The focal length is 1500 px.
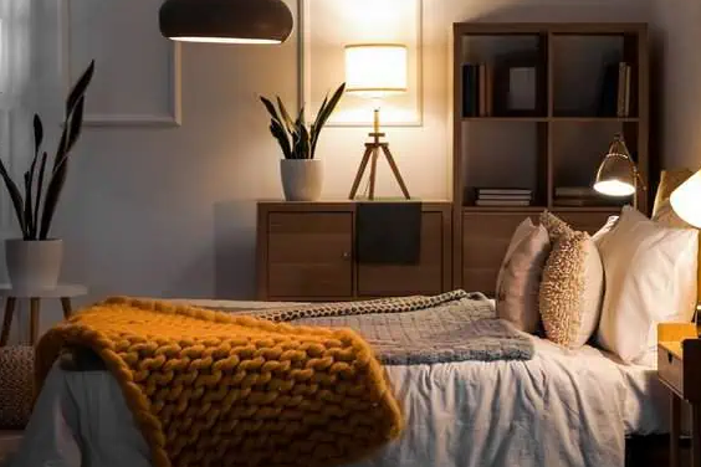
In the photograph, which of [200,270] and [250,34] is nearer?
[250,34]

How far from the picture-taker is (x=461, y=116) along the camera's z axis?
21.8ft

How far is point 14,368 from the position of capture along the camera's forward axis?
5728 millimetres

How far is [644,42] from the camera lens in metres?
6.57

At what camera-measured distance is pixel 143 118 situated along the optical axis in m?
7.03

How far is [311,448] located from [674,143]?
2924 millimetres

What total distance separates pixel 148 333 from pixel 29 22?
10.4 ft

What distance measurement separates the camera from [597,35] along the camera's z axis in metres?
6.81

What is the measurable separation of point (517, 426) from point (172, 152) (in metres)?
3.25

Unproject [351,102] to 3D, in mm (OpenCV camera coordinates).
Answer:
(3, -613, 7026)

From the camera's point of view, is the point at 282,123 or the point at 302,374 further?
the point at 282,123

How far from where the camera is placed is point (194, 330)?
440 centimetres

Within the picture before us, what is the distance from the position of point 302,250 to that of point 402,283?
0.46 metres

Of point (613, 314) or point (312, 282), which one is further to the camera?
point (312, 282)

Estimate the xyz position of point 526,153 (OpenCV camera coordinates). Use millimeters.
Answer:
(812, -370, 6977)

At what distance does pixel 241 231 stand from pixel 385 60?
1.08 metres

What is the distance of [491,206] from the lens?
6615 mm

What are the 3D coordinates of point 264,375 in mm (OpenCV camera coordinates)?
(-235, 387, 4073)

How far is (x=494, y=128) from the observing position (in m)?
6.98

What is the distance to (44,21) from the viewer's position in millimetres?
7021

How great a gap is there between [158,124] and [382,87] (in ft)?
3.62
